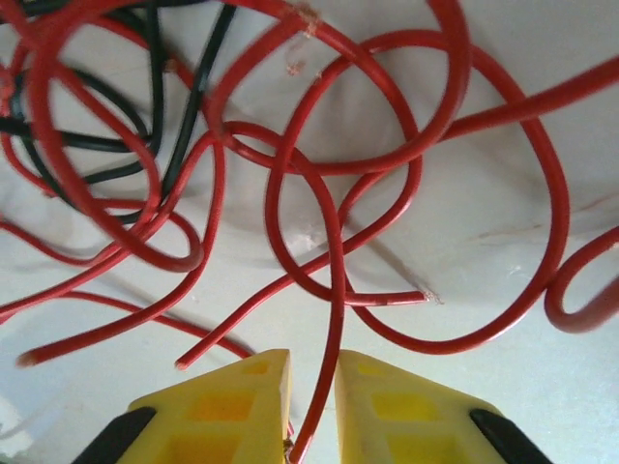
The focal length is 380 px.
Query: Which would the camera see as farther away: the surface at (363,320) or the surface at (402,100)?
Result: the surface at (363,320)
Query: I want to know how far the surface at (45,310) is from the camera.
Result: about 7.1 inches
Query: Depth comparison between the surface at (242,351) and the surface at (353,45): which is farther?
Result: the surface at (242,351)
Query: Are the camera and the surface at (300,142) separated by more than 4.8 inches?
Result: no
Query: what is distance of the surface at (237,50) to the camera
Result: about 3.6 inches
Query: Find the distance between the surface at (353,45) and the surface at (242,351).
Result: about 4.3 inches
